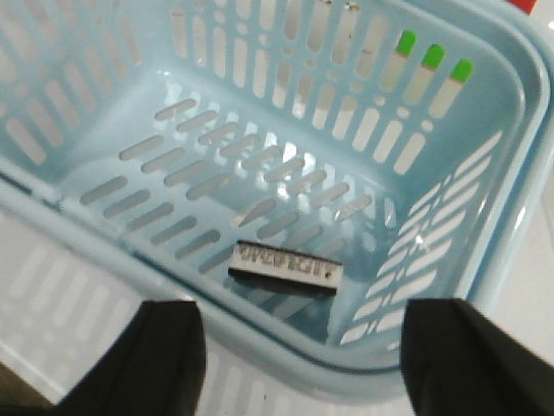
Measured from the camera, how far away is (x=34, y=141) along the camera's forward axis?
0.36 metres

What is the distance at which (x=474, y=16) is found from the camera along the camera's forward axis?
273 mm

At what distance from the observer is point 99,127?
16.45 inches

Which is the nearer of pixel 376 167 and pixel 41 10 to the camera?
pixel 41 10

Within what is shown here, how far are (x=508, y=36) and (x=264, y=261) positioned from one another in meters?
0.19

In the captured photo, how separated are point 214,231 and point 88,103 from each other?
0.457ft

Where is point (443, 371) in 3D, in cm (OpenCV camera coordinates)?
(2.9, 2.8, 8.7)

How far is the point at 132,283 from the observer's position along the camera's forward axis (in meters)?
0.20

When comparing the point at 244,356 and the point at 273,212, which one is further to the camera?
the point at 273,212

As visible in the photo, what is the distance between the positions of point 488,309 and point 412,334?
0.369ft

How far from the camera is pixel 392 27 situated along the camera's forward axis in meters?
0.30

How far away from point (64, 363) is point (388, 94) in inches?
11.41

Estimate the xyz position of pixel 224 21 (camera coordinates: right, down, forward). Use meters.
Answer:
(-0.038, -0.137, 0.370)

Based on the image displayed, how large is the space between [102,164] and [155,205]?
5.6cm

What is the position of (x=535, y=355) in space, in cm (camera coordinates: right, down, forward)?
(4.3, 2.5, 8.4)

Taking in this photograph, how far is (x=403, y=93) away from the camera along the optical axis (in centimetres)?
33.3

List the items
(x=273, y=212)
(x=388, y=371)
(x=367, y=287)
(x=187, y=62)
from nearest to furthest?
1. (x=388, y=371)
2. (x=367, y=287)
3. (x=273, y=212)
4. (x=187, y=62)

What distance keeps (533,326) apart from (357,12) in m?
0.27

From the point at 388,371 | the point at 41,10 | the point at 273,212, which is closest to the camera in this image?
the point at 388,371

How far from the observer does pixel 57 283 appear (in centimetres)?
37.6

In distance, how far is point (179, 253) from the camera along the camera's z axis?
381 mm

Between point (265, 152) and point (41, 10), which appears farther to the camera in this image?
point (265, 152)

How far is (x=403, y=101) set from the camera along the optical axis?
0.34m
